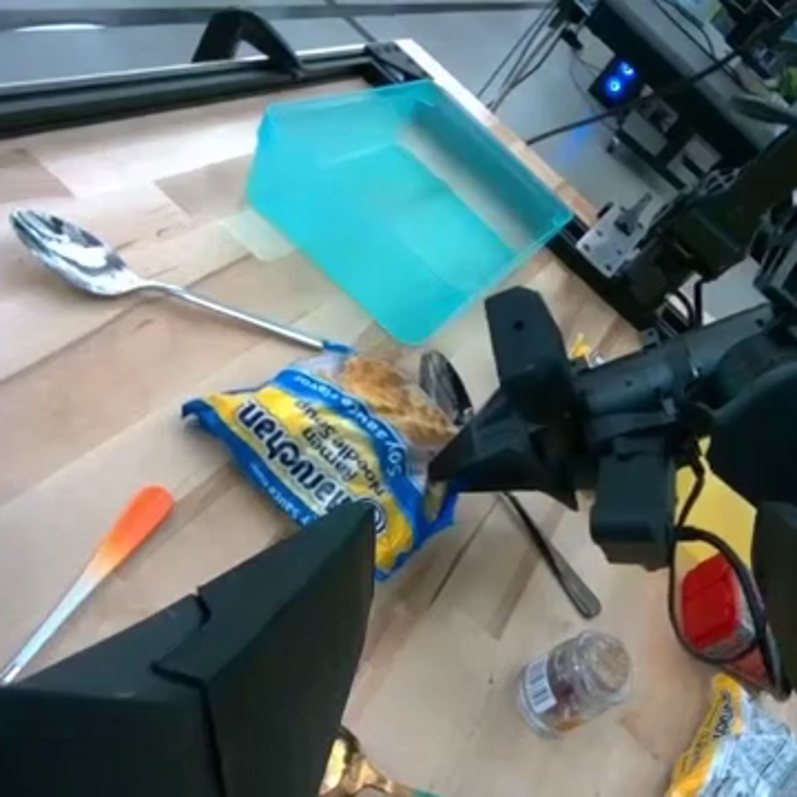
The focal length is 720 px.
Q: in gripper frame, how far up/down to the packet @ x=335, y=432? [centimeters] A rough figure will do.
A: 9 down
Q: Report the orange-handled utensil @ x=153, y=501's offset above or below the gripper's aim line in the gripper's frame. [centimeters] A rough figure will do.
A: 10 down
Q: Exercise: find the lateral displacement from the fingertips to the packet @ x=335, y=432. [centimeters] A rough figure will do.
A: 10 to the left
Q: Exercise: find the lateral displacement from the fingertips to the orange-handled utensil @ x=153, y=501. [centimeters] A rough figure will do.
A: 17 to the left
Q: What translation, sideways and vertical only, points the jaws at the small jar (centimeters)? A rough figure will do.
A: 2 to the right / 20 down
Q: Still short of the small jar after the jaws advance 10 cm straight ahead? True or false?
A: true
